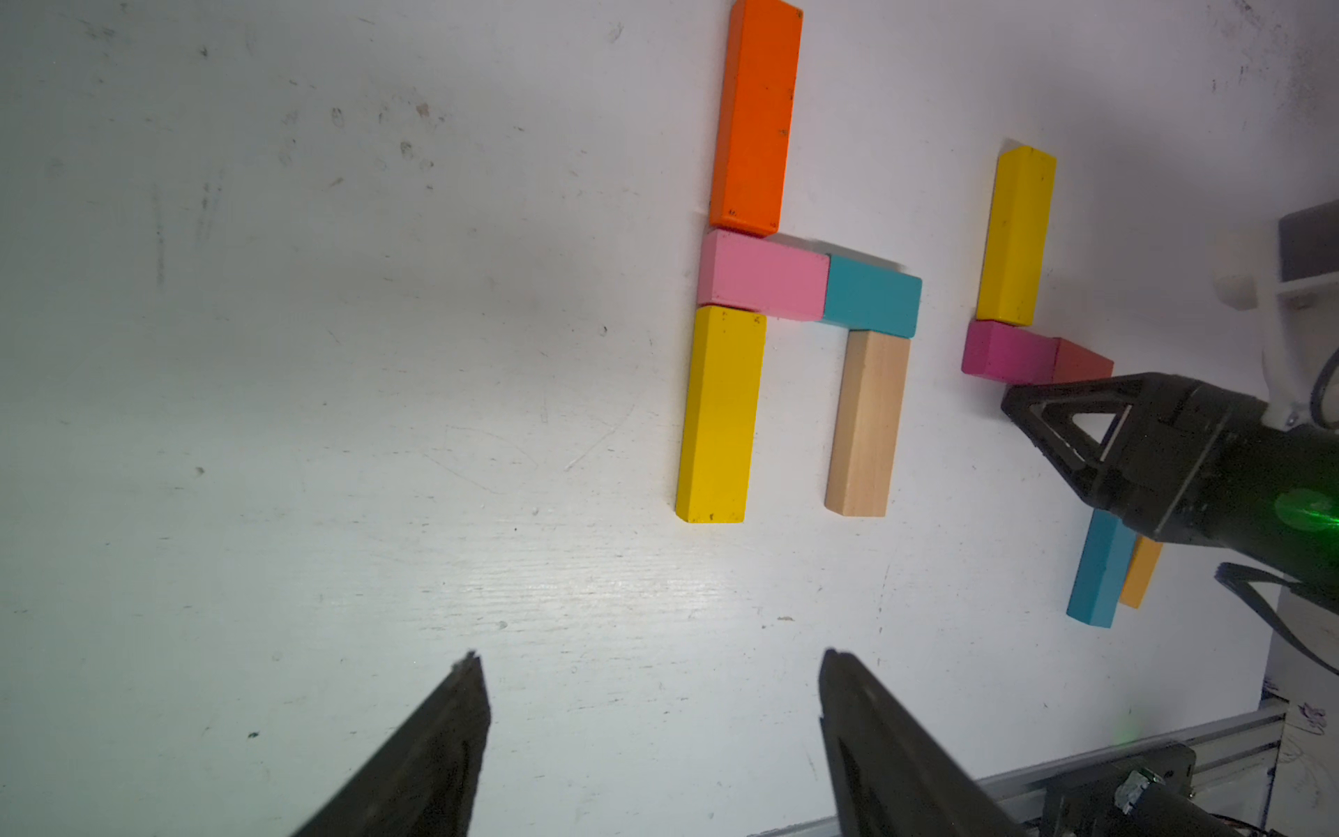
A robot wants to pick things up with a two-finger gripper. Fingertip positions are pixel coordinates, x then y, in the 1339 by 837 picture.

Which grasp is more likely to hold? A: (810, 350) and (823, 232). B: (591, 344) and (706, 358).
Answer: A

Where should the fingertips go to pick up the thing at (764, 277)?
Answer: [[665, 375], [766, 386]]

